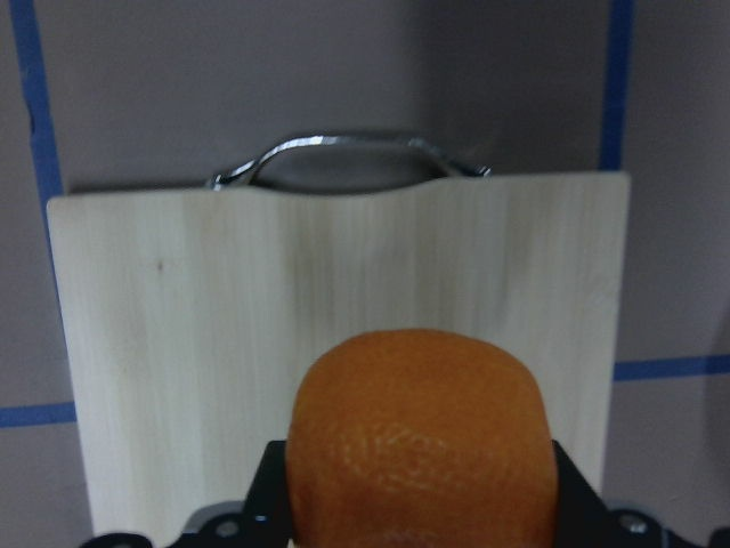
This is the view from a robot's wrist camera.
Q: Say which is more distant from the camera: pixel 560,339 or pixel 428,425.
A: Pixel 560,339
